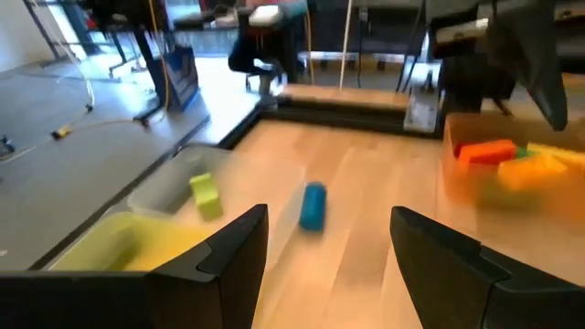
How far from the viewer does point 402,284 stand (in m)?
0.302

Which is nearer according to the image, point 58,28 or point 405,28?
point 405,28

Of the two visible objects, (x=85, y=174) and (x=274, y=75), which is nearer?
(x=85, y=174)

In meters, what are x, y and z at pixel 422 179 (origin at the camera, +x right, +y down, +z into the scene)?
(0.184, 0.017, 0.424)

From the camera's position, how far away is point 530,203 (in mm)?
353

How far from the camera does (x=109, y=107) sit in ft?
9.619

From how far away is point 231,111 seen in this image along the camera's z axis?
2.643 meters

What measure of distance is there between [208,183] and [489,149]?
0.375 meters

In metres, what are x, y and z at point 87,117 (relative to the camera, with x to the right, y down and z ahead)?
(-1.975, -0.476, 2.784)

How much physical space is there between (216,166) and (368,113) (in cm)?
30.7

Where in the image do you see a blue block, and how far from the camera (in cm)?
[312,205], 36.4 cm

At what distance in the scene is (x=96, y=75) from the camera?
11.987ft

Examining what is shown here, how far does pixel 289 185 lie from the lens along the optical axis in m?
0.391

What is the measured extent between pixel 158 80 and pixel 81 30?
7.232 feet

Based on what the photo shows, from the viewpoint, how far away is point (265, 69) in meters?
2.646

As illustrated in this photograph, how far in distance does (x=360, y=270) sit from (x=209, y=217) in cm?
20.5

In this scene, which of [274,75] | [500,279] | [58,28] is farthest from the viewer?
[58,28]

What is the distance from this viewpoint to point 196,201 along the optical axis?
0.425 m
